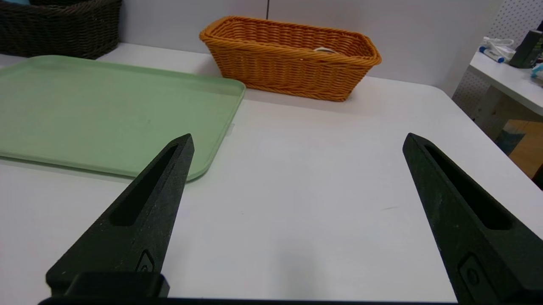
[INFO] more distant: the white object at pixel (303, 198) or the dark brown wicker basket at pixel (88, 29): The dark brown wicker basket
